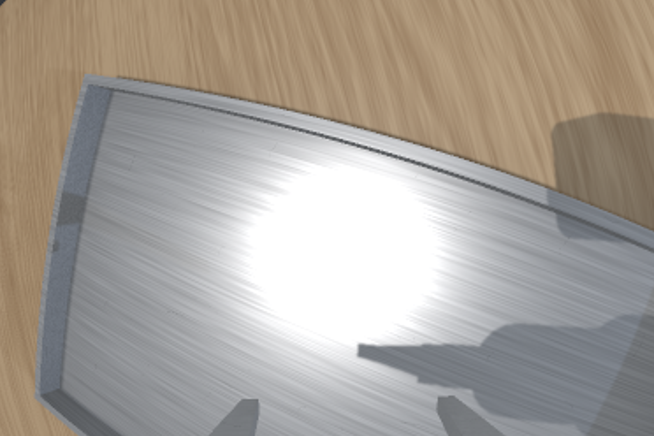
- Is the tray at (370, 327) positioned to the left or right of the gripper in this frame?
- Right
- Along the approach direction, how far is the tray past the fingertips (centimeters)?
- 4.3 cm
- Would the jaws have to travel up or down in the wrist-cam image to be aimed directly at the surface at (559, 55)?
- Up
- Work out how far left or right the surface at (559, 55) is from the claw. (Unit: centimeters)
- Right: 7.4 cm
